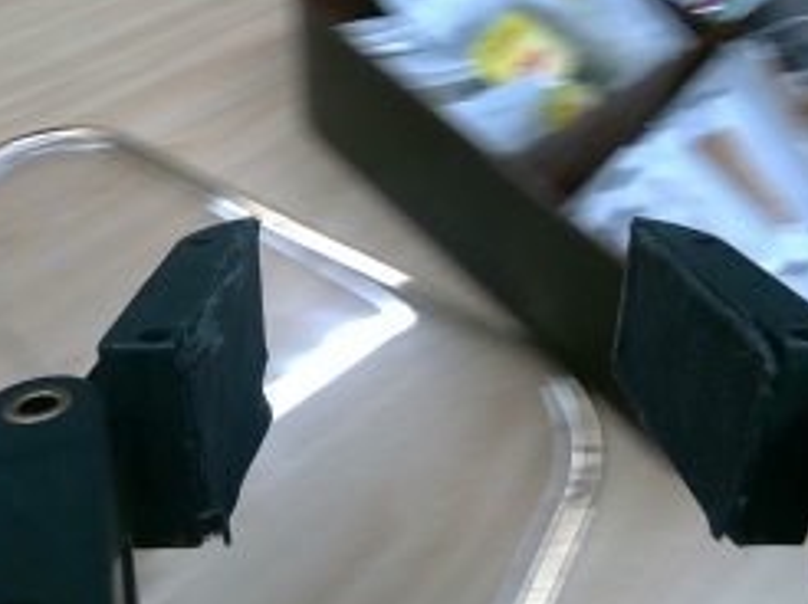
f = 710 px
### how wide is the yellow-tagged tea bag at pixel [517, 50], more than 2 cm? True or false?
true

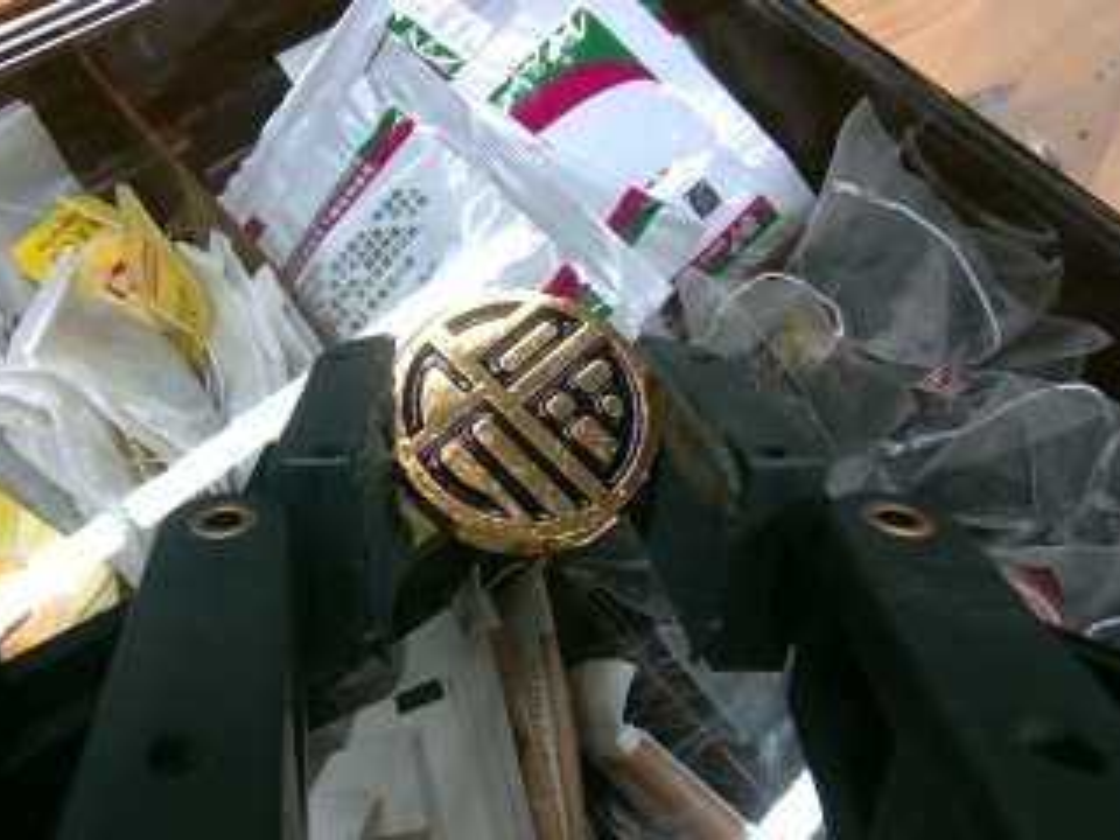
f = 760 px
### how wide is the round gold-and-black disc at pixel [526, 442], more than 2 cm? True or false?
true

